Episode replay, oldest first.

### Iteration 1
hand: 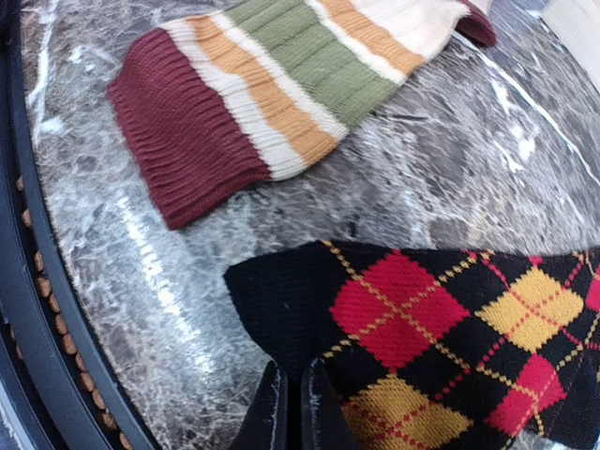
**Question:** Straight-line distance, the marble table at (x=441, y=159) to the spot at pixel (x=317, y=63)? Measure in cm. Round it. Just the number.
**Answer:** 6

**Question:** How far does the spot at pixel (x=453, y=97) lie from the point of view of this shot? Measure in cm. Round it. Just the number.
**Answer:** 12

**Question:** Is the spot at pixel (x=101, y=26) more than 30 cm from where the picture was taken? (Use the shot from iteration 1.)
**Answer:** no


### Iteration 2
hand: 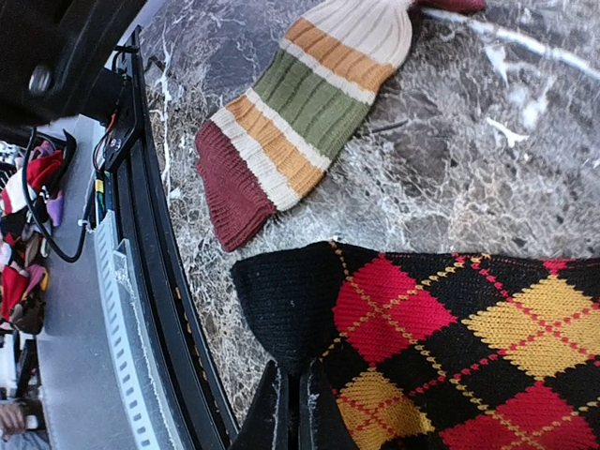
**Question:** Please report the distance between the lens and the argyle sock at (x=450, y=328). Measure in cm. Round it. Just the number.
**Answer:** 9

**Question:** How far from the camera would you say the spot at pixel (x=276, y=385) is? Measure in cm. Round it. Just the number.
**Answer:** 8

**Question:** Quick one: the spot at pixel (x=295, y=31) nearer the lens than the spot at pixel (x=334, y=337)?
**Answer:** no


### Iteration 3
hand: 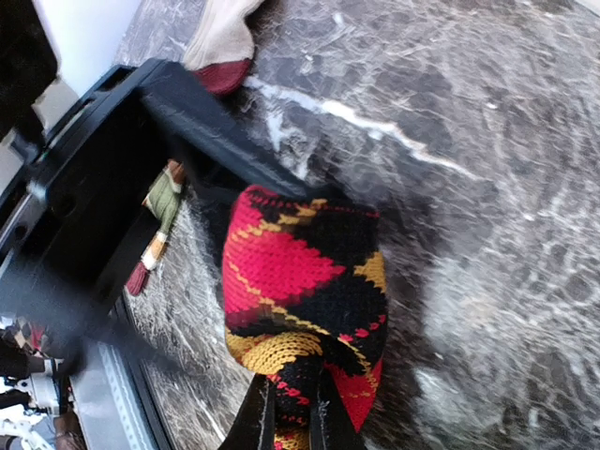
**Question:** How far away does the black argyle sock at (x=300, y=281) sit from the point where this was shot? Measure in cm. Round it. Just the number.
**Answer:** 7


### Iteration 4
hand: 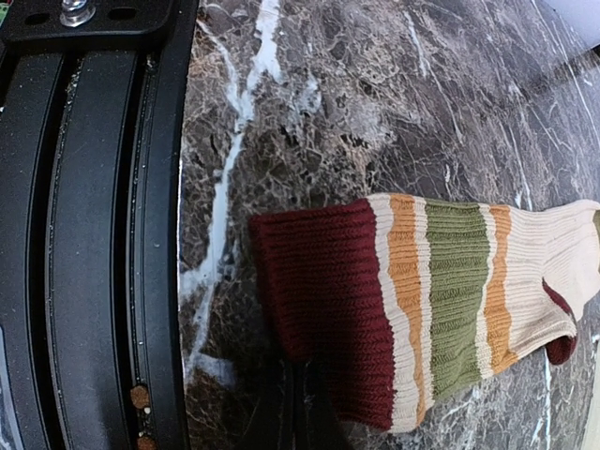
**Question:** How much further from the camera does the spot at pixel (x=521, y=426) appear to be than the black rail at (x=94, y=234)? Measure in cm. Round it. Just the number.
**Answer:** 5

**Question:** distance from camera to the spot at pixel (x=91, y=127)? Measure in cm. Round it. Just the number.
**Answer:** 9

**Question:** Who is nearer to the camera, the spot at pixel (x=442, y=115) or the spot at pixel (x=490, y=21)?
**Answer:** spot at pixel (x=442, y=115)

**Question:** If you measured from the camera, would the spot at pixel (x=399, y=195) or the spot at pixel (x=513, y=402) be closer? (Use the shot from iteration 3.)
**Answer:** spot at pixel (x=513, y=402)


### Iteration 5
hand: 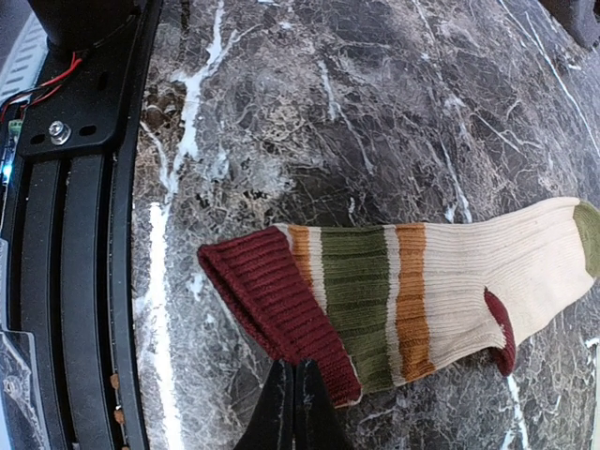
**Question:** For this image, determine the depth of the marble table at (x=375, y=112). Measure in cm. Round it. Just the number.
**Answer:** 18

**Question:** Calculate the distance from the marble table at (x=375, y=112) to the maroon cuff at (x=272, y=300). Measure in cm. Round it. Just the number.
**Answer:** 12


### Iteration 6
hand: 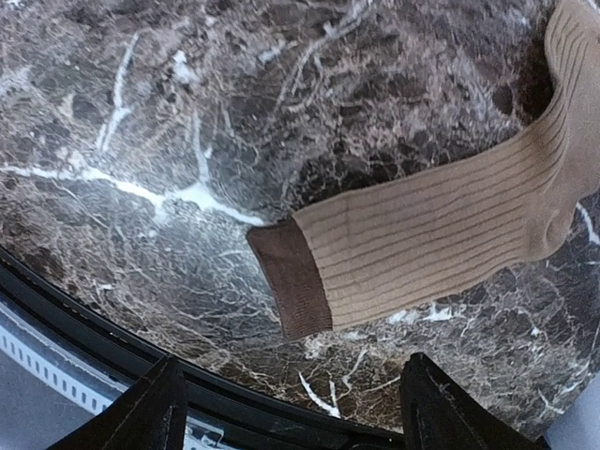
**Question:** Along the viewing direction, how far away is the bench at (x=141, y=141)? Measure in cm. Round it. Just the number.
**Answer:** 16

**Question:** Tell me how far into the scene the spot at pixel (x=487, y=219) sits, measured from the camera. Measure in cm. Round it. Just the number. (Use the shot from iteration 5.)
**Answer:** 17

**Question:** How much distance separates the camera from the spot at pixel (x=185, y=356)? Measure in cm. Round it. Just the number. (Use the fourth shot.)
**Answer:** 9

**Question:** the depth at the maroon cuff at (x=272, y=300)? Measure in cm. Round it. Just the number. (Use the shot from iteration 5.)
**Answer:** 14

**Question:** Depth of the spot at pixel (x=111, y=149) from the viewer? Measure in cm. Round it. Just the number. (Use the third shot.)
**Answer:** 10

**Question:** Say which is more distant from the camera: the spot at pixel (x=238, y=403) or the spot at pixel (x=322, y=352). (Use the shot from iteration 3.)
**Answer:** spot at pixel (x=238, y=403)

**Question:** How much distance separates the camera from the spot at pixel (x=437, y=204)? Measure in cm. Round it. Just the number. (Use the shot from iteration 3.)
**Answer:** 9

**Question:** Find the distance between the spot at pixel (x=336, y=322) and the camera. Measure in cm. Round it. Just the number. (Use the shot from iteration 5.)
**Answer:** 14

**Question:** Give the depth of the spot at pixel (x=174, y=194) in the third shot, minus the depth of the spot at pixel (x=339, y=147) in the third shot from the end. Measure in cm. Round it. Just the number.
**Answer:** 8

